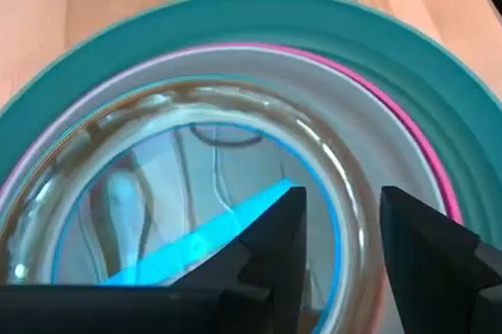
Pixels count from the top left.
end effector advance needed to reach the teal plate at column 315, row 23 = 13.7 cm
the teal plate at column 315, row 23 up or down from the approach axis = up
